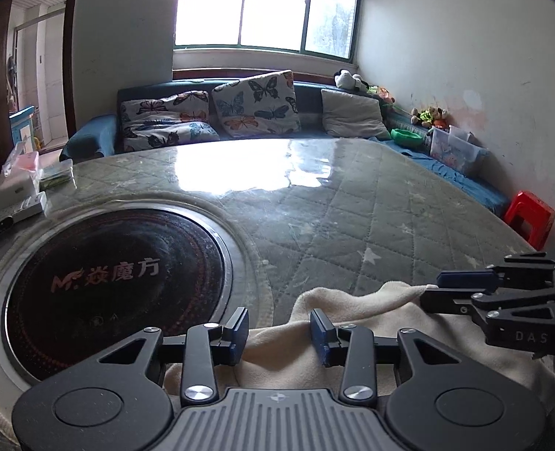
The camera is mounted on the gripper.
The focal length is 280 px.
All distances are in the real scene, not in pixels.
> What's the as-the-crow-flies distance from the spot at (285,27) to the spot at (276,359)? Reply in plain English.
Roughly 3.12 m.
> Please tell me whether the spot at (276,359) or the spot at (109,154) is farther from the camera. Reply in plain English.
The spot at (109,154) is the more distant one.
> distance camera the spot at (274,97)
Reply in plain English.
About 1.82 m.
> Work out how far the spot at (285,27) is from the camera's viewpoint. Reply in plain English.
2.34 m, roughly.
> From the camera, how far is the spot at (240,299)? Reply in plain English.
0.21 m or so.
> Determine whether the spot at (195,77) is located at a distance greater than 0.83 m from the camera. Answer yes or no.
Yes
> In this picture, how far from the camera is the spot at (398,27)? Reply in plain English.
The spot at (398,27) sits about 2.00 m away.
